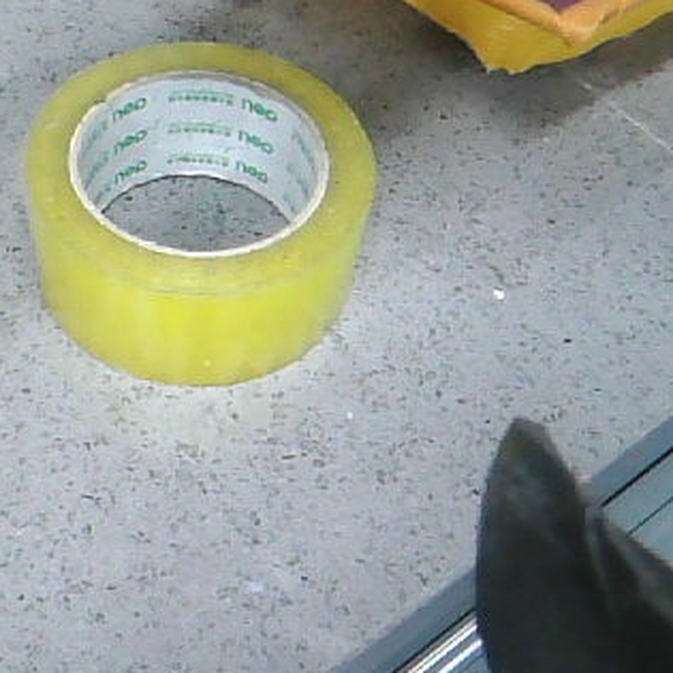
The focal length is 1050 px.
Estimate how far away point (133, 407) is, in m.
0.331
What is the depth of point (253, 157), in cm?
37.6
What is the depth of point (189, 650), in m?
0.284
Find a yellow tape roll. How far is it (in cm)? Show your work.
Location: (231, 114)
Opposite edges: (201, 43), (201, 383)
Span in pixels = 383 - 43 = 340 px
True span ≈ 11.9 cm
Distance = focal length * true span / span in pixels = 1050 * 11.9 / 340 = 36.8 cm
